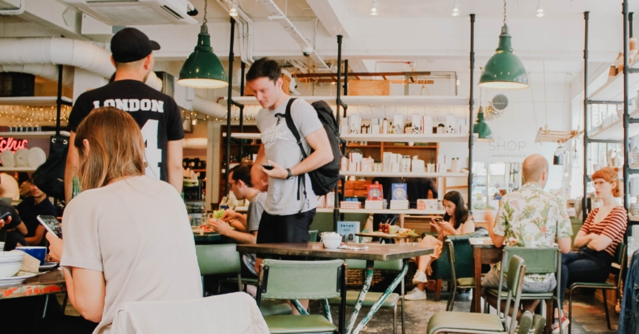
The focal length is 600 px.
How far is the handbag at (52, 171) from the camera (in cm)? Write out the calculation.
Opposite edges: (54, 136), (49, 196)
True size ≈ 29.1 cm
Size in the image = √((54 − 49)² + (196 − 136)²) = 60 px
Distance from the camera = focal length × true size ÷ size in the image = 600 × 29.1 ÷ 60 = 291.0 cm
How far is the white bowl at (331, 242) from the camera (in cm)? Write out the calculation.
Opposite edges: (322, 241), (341, 241)
True size ≈ 10.5 cm
Size in the image = 341 − 322 = 19 px
Distance from the camera = focal length × true size ÷ size in the image = 600 × 10.5 ÷ 19 = 331.6 cm
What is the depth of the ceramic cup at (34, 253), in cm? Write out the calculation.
Opposite edges: (16, 247), (43, 264)
True size ≈ 11.6 cm
Size in the image = √((43 − 16)² + (264 − 247)²) = 32 px
Distance from the camera = focal length × true size ÷ size in the image = 600 × 11.6 ÷ 32 = 217.5 cm
